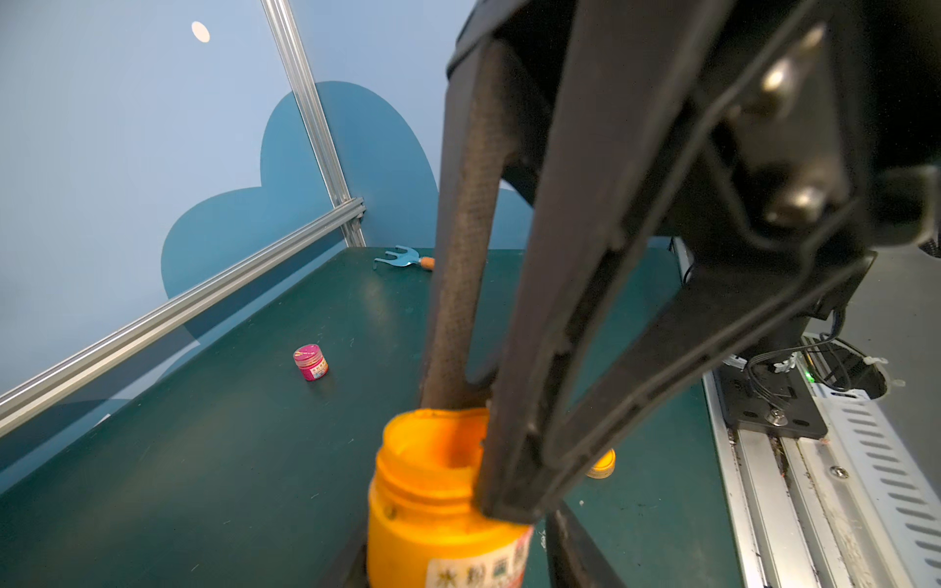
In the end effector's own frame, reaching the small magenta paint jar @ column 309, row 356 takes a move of 19.6 cm left, 13.8 cm down and 29.1 cm forward.
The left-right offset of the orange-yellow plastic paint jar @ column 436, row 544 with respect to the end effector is 0.5 cm left.
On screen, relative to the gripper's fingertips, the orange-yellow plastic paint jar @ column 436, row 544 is lower.
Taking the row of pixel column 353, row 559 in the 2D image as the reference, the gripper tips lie above it.
